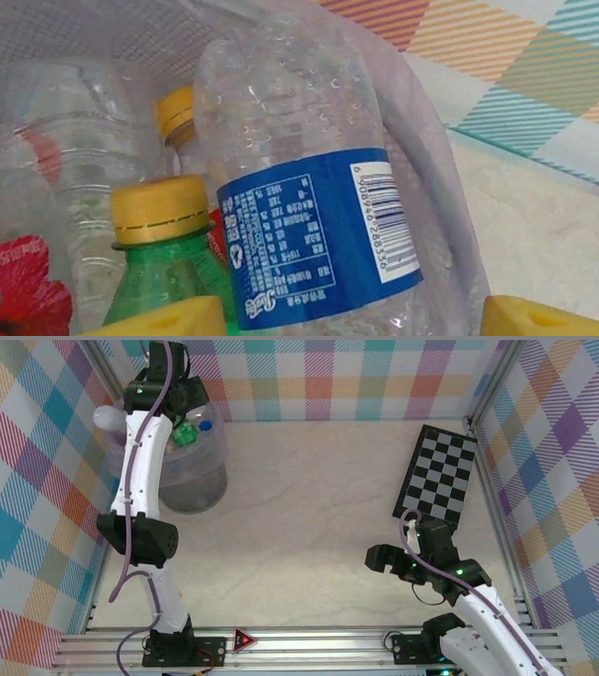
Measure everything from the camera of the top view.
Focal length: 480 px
Compared with the fingertips, the bin at (x=78, y=7) sits off to the side by 4.2 inches to the left.
In the wrist camera frame, the gripper points at the bin at (x=78, y=7) by going up.
Only counting the approach direction, the bin at (x=78, y=7) is forward of the fingertip plane by 4.8 inches.
